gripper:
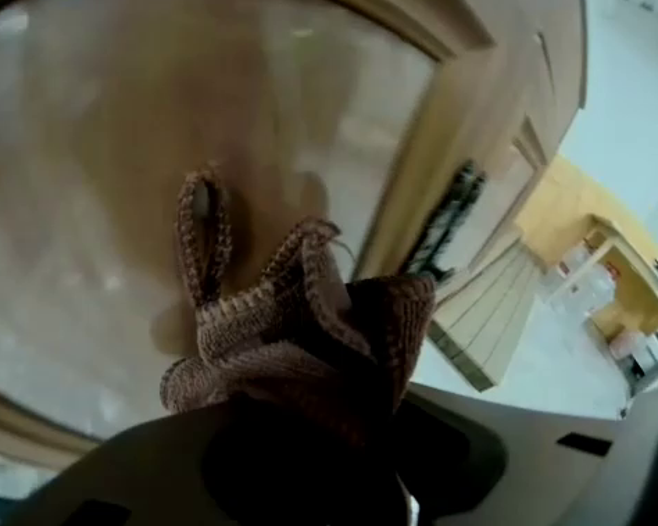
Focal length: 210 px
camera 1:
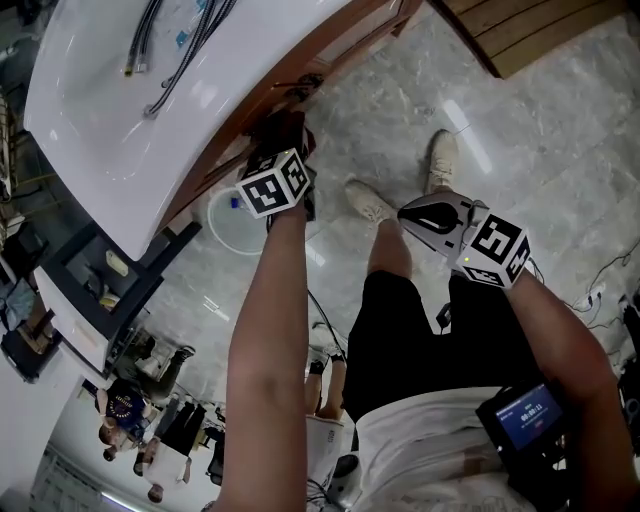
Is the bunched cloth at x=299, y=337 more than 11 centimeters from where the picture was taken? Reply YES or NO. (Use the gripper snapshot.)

NO

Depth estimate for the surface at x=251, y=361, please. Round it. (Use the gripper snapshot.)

7 centimeters

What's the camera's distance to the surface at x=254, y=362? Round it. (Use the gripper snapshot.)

7 centimeters

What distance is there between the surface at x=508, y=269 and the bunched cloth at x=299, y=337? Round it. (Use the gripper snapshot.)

149 centimeters

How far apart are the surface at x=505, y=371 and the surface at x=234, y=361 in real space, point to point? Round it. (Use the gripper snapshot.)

88 centimeters

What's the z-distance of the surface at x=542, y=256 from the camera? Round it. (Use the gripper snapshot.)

140 centimeters

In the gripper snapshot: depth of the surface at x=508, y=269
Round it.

104 centimeters

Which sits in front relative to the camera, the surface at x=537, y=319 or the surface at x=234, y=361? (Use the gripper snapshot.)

the surface at x=234, y=361

